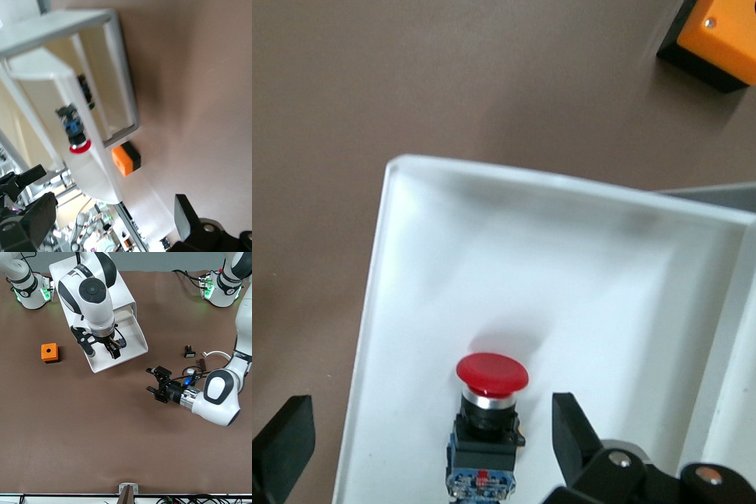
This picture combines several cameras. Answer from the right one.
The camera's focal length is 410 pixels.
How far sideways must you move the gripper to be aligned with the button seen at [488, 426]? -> Probably 2.6 cm to the right.
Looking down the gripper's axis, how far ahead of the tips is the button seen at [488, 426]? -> 3.5 cm from the fingertips.
